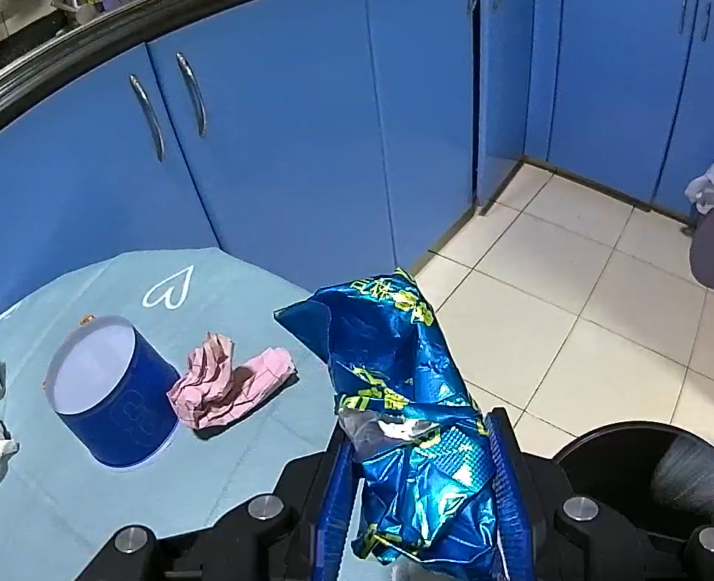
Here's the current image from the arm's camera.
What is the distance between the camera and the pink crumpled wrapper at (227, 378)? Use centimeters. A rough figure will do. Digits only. 24
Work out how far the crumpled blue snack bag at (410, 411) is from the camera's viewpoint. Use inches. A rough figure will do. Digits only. 4
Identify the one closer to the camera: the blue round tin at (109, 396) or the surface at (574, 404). blue round tin at (109, 396)
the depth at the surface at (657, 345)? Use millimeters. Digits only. 881
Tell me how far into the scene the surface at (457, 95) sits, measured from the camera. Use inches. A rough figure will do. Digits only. 38
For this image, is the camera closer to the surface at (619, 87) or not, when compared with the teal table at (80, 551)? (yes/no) no
